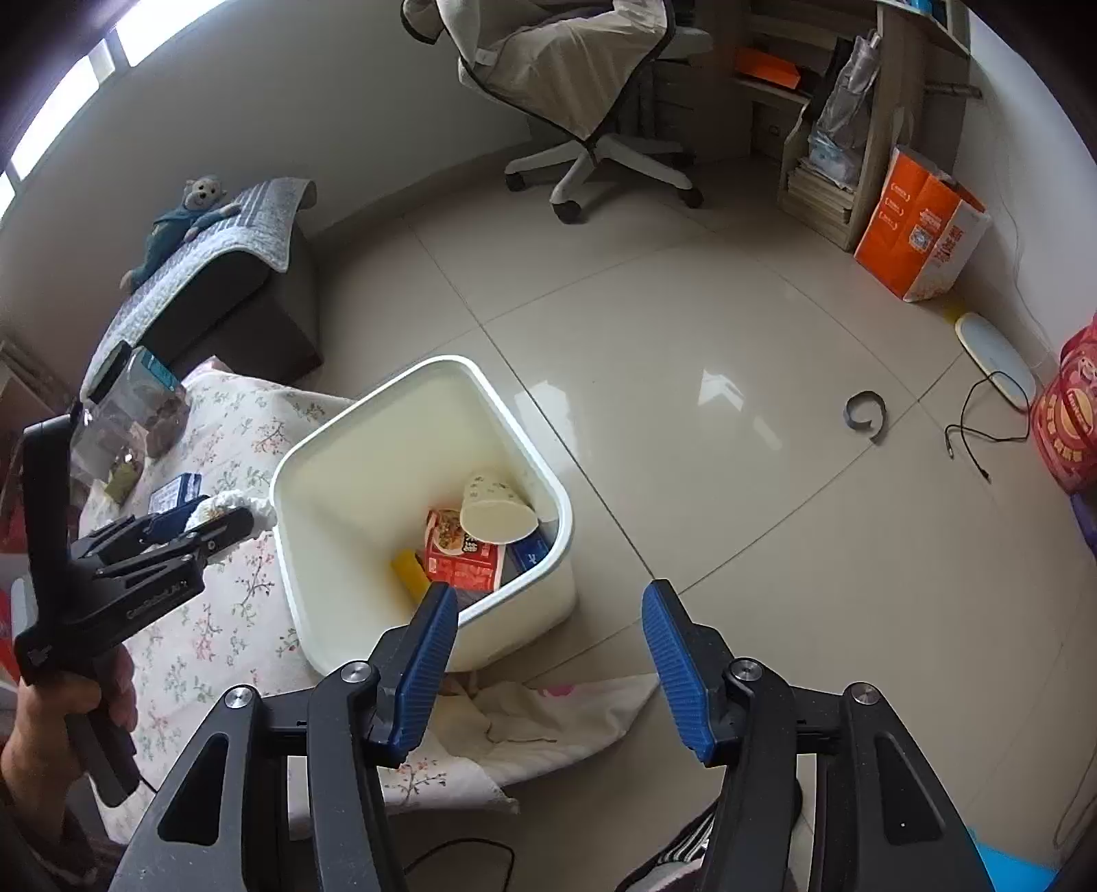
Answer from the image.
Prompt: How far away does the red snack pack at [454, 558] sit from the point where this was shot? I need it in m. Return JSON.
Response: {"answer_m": 0.442}

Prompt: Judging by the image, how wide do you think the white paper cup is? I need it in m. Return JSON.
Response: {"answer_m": 0.082}

